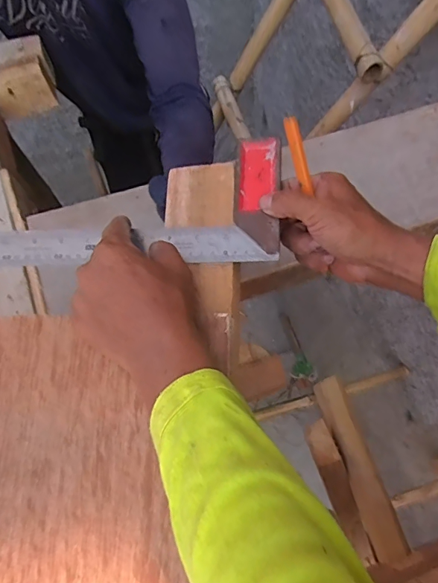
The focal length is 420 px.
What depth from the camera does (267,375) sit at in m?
0.614

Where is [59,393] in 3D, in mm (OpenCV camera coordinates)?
(-124, 83, 334)

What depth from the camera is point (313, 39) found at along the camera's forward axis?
70.08 inches

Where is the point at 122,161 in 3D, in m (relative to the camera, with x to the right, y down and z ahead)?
(-0.251, -0.335, 1.208)

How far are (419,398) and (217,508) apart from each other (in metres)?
1.881

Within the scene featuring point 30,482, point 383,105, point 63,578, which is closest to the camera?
point 63,578

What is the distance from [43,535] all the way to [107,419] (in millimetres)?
91

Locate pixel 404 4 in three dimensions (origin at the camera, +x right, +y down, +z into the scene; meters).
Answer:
(0.500, -0.755, 1.191)

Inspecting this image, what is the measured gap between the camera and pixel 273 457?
22.4 centimetres

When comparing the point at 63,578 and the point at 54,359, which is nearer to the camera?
the point at 63,578

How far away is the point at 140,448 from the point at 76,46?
77.6 centimetres

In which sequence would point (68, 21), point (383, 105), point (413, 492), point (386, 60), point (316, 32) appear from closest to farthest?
point (68, 21)
point (386, 60)
point (383, 105)
point (413, 492)
point (316, 32)

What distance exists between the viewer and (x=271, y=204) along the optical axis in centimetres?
36.3

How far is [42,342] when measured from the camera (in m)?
0.355

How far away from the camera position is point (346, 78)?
158.2 centimetres

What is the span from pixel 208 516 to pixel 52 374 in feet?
0.661

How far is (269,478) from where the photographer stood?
8.13 inches

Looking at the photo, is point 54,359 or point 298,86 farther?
point 298,86

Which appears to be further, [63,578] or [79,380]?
[79,380]

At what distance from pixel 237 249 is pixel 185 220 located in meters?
0.057

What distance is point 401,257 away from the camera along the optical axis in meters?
0.325

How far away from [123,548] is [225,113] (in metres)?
1.537

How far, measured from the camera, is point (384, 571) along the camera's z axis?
0.485 m
